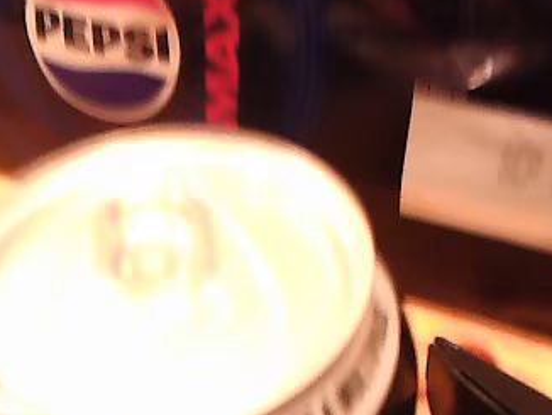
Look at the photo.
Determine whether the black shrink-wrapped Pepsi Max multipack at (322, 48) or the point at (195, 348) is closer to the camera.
The point at (195, 348)
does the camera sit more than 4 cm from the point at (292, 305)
Yes
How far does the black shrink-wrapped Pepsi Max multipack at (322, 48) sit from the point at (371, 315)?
12.6 cm
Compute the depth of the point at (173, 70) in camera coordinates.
22.8 cm
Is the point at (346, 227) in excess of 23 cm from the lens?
No
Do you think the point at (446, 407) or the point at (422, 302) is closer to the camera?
The point at (446, 407)
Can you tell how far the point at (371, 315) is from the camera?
8.9 cm
